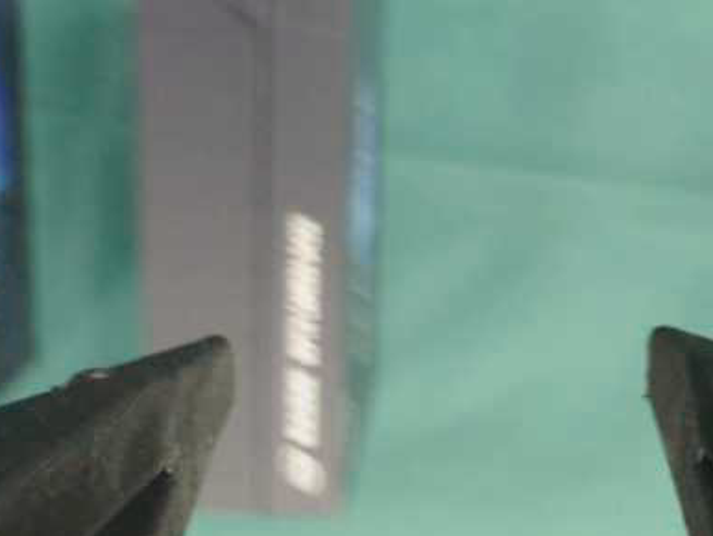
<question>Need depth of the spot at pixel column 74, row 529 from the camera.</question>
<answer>11.4 cm</answer>
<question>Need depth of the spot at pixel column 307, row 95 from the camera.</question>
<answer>29.4 cm</answer>
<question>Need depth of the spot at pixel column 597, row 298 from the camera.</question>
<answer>39.2 cm</answer>
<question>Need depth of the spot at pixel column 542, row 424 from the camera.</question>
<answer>40.6 cm</answer>
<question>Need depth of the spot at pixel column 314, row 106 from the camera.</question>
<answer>29.4 cm</answer>
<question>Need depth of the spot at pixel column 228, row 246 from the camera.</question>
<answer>30.6 cm</answer>
